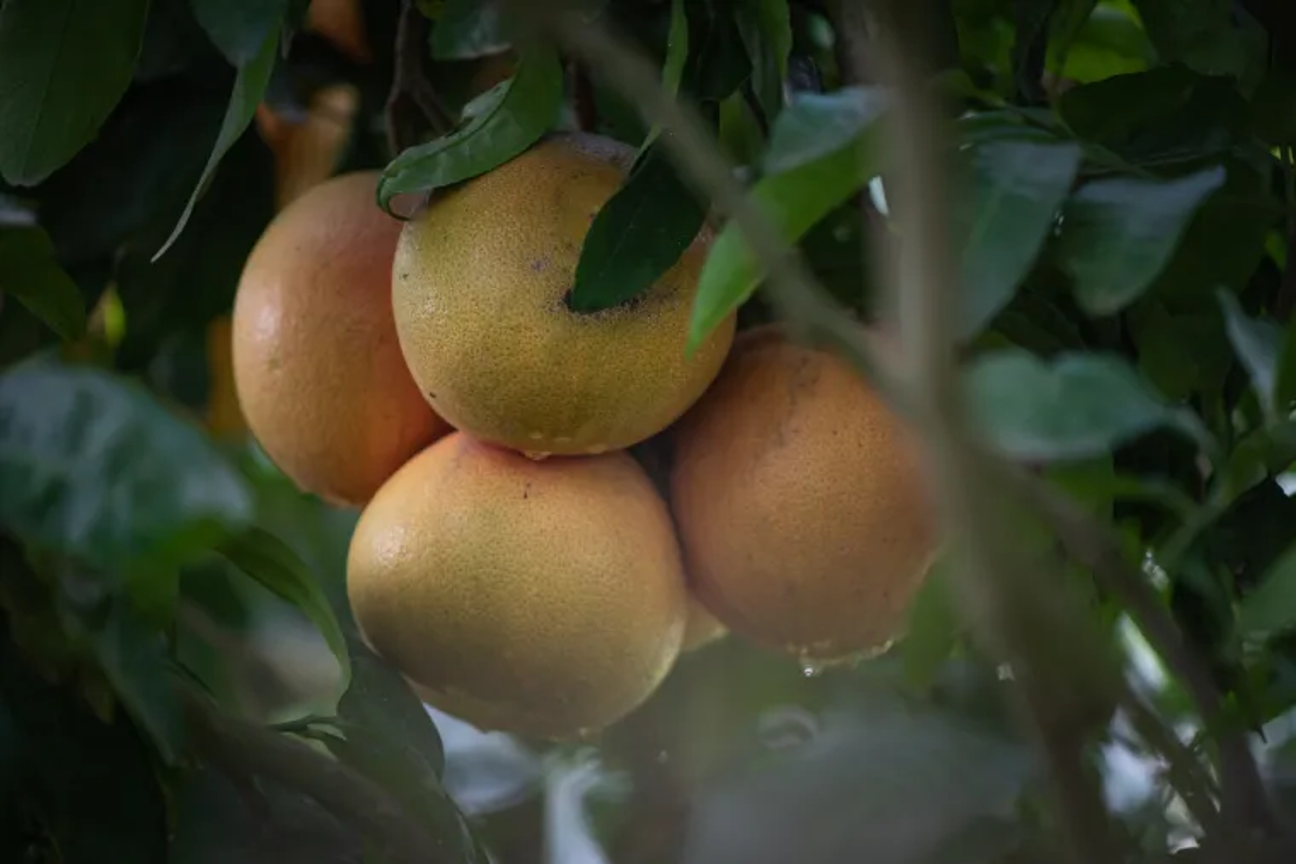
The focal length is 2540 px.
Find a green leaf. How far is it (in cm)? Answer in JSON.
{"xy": [792, 193], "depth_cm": 68.0}
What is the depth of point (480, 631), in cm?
84.1
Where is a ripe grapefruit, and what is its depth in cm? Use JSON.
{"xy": [520, 587], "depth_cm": 84.0}
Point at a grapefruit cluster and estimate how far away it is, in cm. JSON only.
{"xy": [549, 445], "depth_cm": 83.6}
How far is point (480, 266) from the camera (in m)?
0.811
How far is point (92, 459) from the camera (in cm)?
66.1
